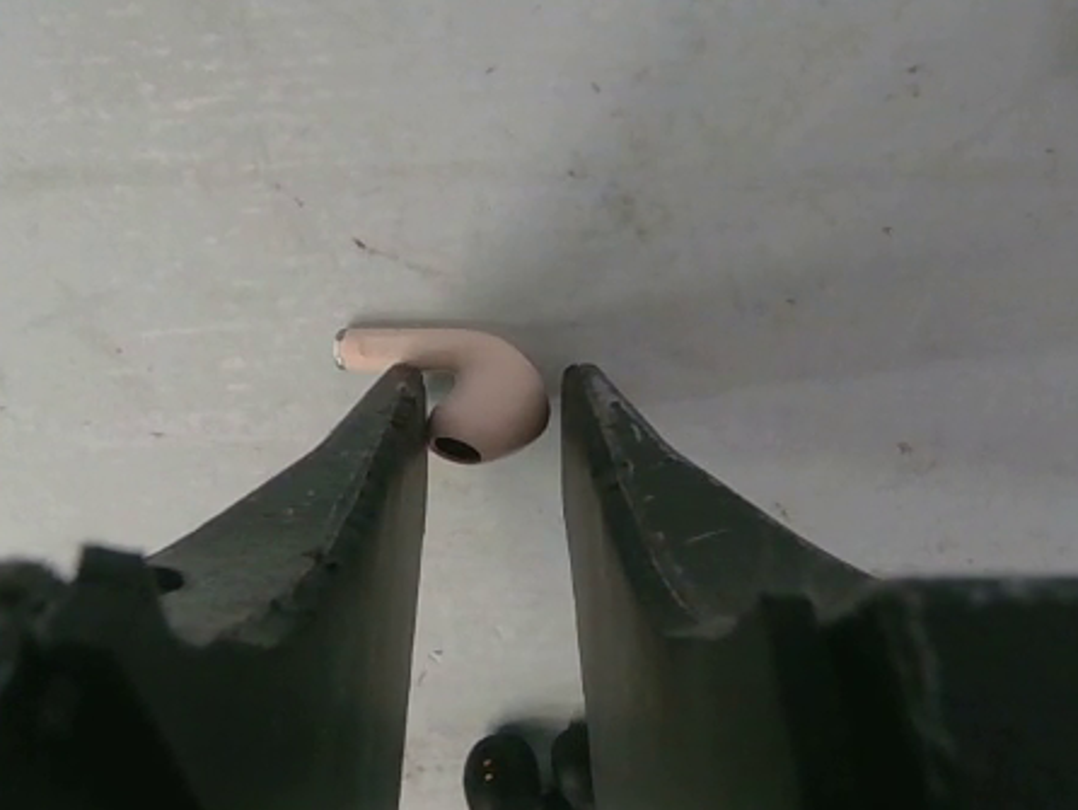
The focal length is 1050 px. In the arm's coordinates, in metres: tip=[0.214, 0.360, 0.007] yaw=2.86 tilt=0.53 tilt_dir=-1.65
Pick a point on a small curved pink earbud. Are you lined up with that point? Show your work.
Small curved pink earbud: pixel (477, 385)
Where the gripper would land: (489, 385)
Error right in the image ~ -0.001 m
Error up in the image ~ 0.001 m
Image right, in the arm's axes = (cos(yaw), sin(yaw)) = (cos(2.86), sin(2.86)) = (-0.961, 0.278)
Image up, in the arm's axes = (-sin(yaw), cos(yaw)) = (-0.278, -0.961)
Move = error right * image right + error up * image up = -0.001 * (-0.961, 0.278) + 0.001 * (-0.278, -0.961) = (0.001, -0.001) m
Goal = tip + move = (0.214, 0.360) + (0.001, -0.001) = (0.215, 0.359) m
Distance to move = sqrt(0.001**2 + (-0.001)**2) = 0.001 m
Lined up (within 0.02 m)? 0.001 < 0.02, so yes
